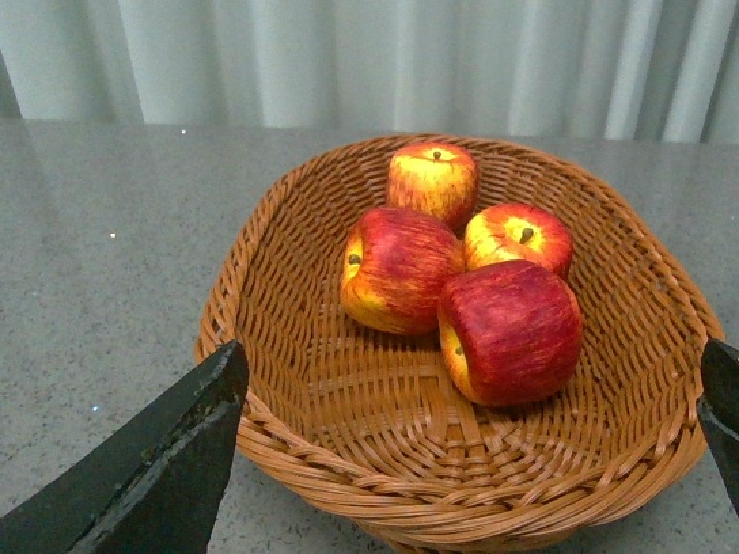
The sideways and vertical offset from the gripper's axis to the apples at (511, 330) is 3.2 centimeters right and 8.4 centimeters down.
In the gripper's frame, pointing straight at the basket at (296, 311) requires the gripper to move down.
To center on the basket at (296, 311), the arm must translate left.
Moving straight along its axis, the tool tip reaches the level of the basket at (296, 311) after 17.7 centimeters.
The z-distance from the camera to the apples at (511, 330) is 23.5 centimeters.
